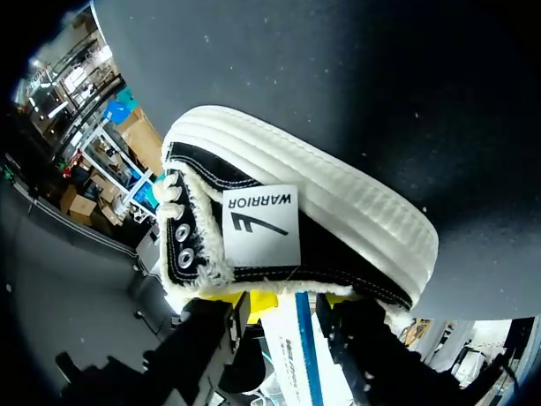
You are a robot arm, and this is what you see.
Find the distance between the point at (401, 201) and the camera. Use millimetres.
=> 69
Find the distance between the point at (288, 72) and the camera. Use millimetres.
=> 64
Find the distance between the point at (149, 180) and the camera. Use millimetres.
=> 2448
Find the distance between the point at (126, 220) and the camera. Use millimetres.
=> 2626
Find the distance between the point at (236, 169) and the camera. Use millimetres.
=> 97
